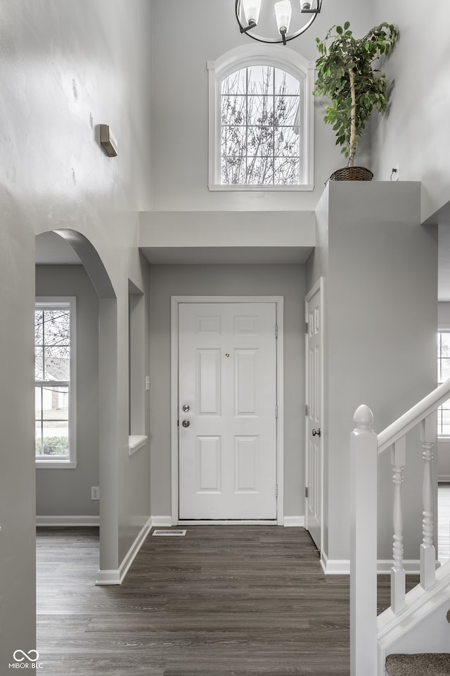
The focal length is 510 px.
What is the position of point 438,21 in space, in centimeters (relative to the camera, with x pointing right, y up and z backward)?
(126, 187, -304)

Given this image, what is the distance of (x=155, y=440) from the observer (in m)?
4.56

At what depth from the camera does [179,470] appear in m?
4.54

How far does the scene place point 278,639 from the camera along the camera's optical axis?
8.43 feet

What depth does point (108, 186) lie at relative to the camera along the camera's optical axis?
10.00 ft

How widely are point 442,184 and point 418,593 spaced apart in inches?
86.4

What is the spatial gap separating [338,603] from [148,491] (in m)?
2.01

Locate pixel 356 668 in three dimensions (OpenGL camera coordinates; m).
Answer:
(0.52, -1.30, -2.02)

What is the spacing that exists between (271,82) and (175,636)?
4.48 m

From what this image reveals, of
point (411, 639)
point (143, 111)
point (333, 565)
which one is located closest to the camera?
point (411, 639)

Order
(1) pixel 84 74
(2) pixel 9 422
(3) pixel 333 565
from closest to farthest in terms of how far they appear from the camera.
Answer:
(2) pixel 9 422, (1) pixel 84 74, (3) pixel 333 565

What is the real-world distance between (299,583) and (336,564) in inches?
11.4

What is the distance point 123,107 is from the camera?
3461 millimetres

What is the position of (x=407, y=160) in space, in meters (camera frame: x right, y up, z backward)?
(1.28, 1.24, -3.60)

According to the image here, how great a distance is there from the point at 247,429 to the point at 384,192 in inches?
90.0

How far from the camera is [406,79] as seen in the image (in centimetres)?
358

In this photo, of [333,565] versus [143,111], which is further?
[143,111]

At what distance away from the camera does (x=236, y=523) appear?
14.7 feet

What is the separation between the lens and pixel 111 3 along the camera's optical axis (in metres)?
3.17

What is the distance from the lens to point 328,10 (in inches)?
184

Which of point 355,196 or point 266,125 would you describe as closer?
point 355,196

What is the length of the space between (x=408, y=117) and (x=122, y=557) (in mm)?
3533

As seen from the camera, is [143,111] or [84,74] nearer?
[84,74]
